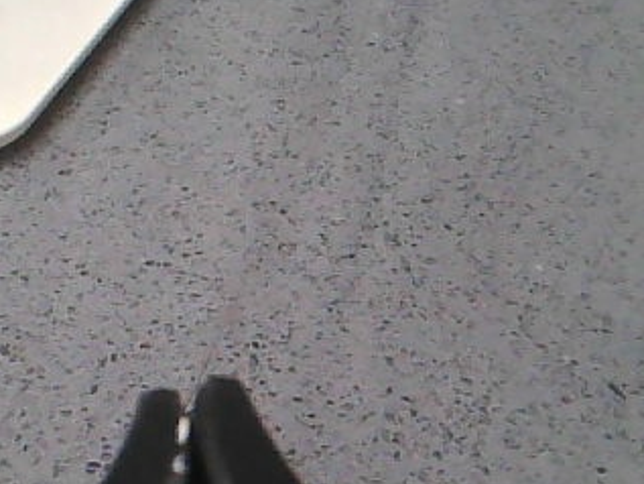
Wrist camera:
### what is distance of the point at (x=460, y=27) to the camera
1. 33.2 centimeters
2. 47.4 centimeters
2

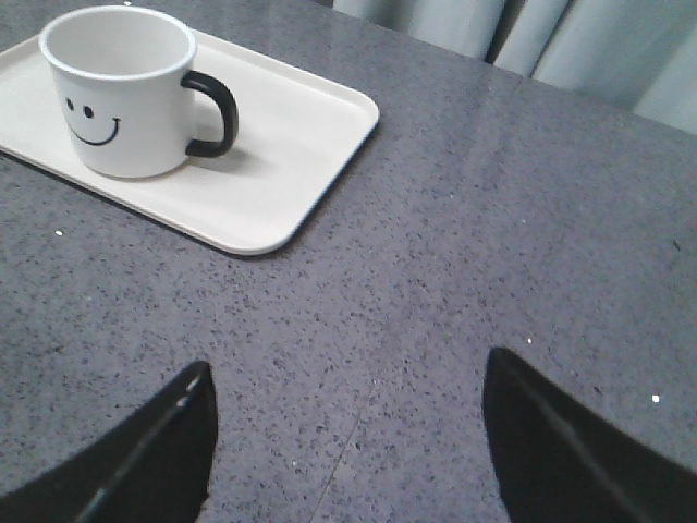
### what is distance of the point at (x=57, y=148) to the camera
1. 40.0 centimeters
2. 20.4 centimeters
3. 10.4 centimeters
1

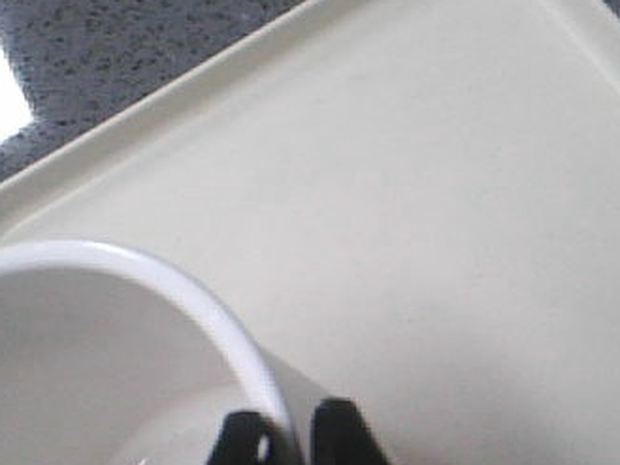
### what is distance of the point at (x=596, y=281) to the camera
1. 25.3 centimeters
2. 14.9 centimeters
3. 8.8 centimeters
1

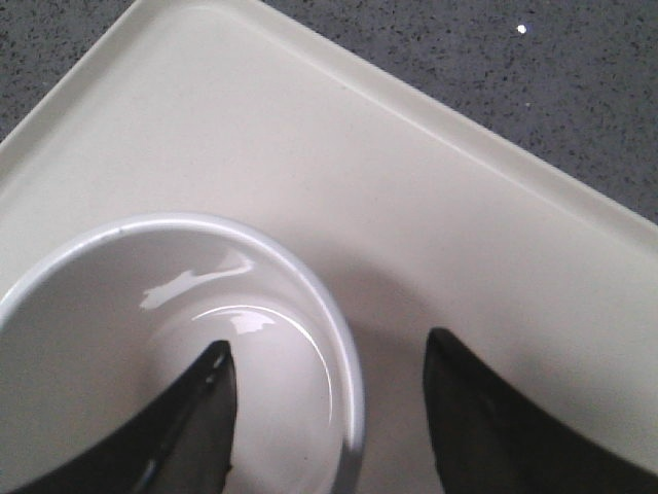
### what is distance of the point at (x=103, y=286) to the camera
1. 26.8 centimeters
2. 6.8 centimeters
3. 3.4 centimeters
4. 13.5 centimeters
4

